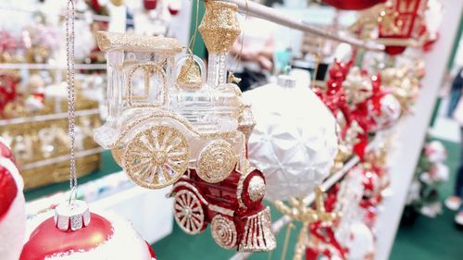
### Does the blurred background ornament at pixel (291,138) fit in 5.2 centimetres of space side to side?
No

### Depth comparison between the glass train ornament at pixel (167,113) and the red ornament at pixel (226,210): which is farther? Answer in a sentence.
I'd go with the red ornament.

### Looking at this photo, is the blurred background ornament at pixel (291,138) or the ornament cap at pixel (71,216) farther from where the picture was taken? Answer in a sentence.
The blurred background ornament sits farther back.

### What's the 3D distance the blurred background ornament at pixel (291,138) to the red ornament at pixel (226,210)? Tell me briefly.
Just about 7.7 centimetres.

